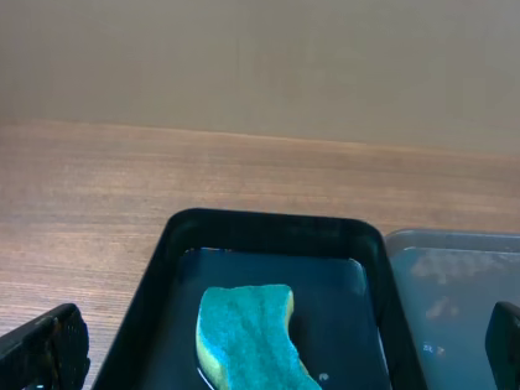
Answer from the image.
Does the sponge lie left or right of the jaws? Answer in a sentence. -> Relative to the end effector, the sponge falls on the left.
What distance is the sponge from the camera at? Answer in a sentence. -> The distance between the camera and the sponge comes out to 234 millimetres.
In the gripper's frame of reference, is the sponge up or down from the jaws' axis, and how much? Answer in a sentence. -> In the tool frame, the sponge's up/down displacement from the approach line is 131 millimetres down.
